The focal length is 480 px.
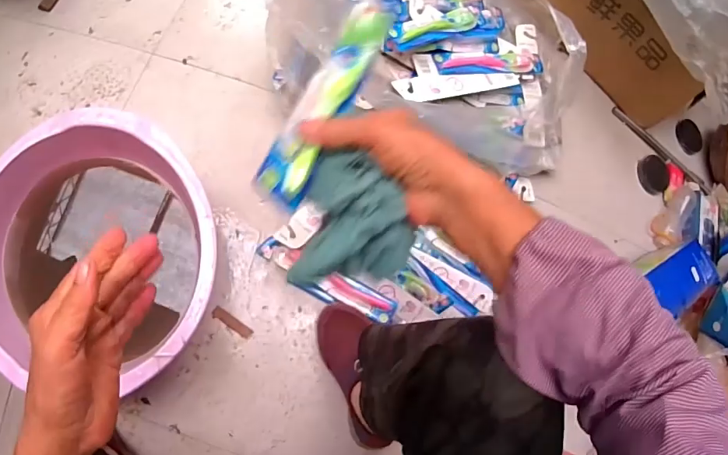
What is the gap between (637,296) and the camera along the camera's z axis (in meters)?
0.270

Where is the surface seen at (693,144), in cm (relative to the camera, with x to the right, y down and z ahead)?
(84.6, -20.3, 98.9)

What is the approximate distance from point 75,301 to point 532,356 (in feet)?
0.934

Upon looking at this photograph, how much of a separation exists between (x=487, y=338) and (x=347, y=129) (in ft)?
0.581

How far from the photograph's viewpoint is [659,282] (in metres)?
0.701

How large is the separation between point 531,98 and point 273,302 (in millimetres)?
579

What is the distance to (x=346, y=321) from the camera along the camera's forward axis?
0.693 meters

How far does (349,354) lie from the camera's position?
67.0cm

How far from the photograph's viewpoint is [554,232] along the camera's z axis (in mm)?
293

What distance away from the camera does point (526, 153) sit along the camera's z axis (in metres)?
0.815

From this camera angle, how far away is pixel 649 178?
0.947 m

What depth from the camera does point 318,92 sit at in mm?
358

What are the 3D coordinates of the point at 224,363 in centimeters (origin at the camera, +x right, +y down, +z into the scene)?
(-21.2, 21.2, 69.7)

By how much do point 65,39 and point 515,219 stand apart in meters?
0.894

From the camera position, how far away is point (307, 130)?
0.339 metres

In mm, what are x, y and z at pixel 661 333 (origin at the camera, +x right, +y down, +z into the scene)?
(190, 66, 254)
